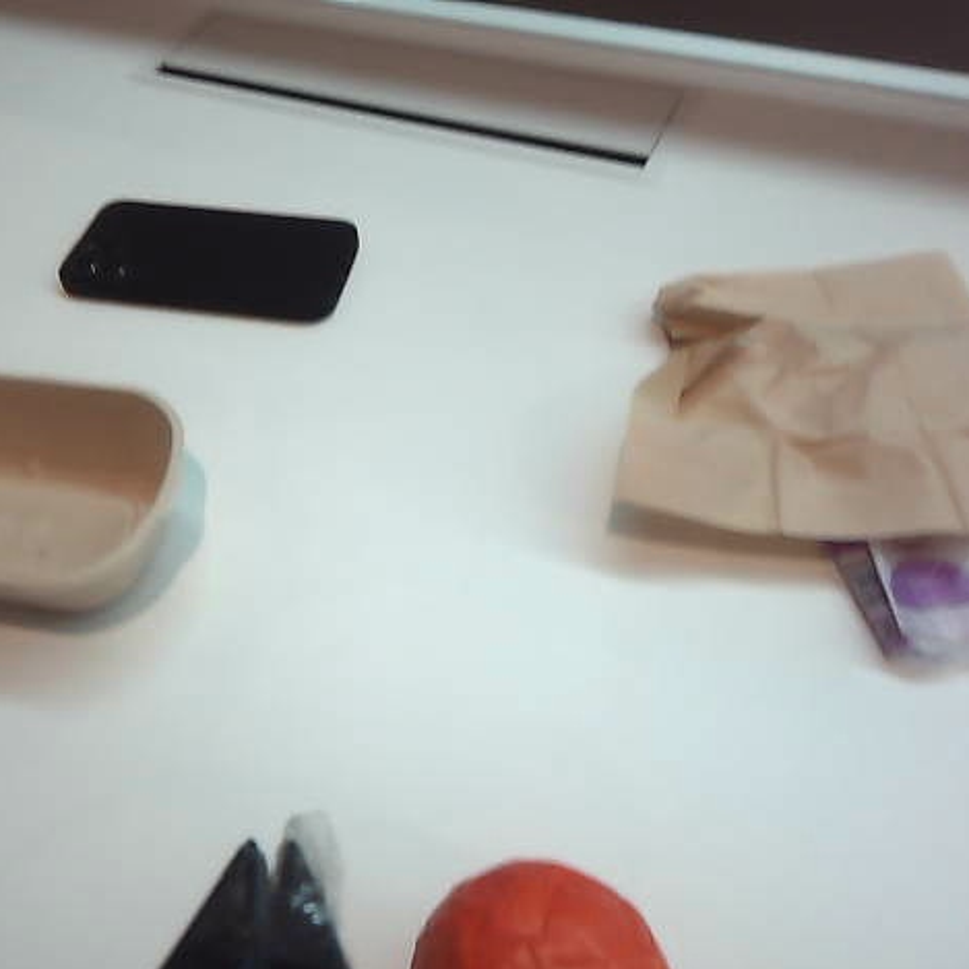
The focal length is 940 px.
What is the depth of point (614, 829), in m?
0.337
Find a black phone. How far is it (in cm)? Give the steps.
Position in the image: (240, 263)
Opposite edges: (73, 248), (348, 273)
Apparent span = √((348 − 73)² + (273 − 248)²) = 276 px
True span ≈ 16.7 cm
Distance = focal length × true span / apparent span = 940 × 16.7 / 276 = 56.9 cm
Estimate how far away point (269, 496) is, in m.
0.443
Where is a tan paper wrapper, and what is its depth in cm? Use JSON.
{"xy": [833, 403], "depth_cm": 42.0}
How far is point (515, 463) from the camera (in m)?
0.445
